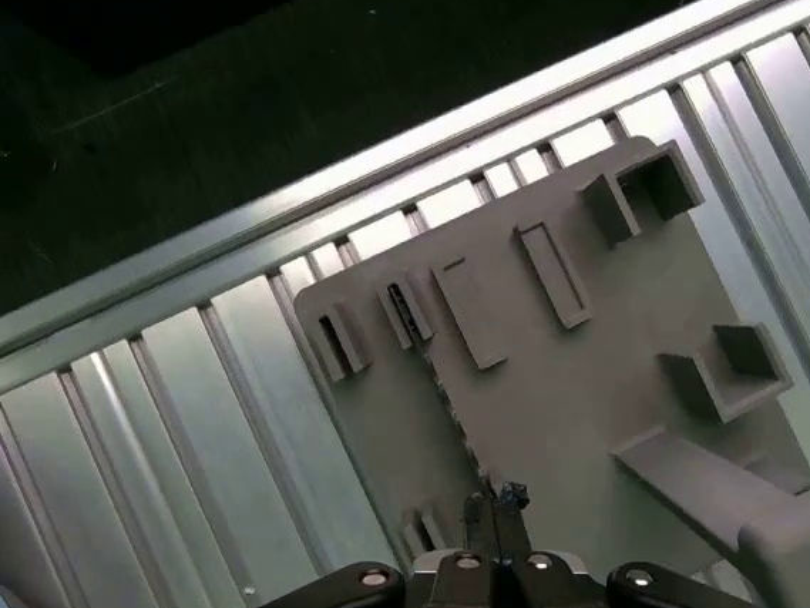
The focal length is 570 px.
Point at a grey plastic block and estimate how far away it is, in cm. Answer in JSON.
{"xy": [732, 358], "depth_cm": 28.8}
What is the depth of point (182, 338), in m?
0.293
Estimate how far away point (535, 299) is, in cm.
29.1
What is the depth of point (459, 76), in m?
1.135
